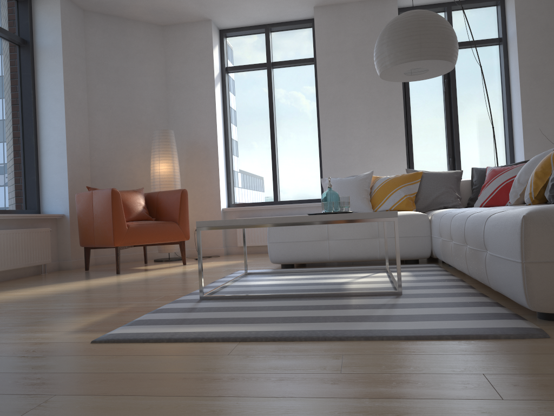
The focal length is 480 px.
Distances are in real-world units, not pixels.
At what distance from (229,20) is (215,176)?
2.02 meters

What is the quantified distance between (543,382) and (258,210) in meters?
5.03

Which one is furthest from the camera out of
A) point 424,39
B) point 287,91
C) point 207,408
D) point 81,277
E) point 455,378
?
point 287,91

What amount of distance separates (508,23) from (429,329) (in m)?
5.30

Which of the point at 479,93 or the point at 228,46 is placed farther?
the point at 228,46

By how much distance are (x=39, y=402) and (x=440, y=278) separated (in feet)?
7.79

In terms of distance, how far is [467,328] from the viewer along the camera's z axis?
1709 millimetres

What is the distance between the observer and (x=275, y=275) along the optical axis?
3551 mm

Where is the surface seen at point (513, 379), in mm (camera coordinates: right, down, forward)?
(603, 436, 1221)

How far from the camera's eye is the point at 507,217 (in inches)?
76.6

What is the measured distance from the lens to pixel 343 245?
3.97m

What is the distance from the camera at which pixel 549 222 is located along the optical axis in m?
1.73

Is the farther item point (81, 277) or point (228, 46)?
point (228, 46)

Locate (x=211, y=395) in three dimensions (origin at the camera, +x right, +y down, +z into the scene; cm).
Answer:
(-17, 48, 122)

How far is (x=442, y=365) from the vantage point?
1355 mm

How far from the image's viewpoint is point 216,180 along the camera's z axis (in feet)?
19.9

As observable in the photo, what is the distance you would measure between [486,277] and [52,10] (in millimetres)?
5150

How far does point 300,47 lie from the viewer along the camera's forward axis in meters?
6.38

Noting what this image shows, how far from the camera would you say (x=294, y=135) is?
6.38m

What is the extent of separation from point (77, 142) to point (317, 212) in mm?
2923

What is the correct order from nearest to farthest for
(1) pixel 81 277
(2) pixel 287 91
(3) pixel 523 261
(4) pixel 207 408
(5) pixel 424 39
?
(4) pixel 207 408
(3) pixel 523 261
(5) pixel 424 39
(1) pixel 81 277
(2) pixel 287 91

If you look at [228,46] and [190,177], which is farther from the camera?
[228,46]

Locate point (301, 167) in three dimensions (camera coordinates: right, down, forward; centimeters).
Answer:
(33, -53, 636)
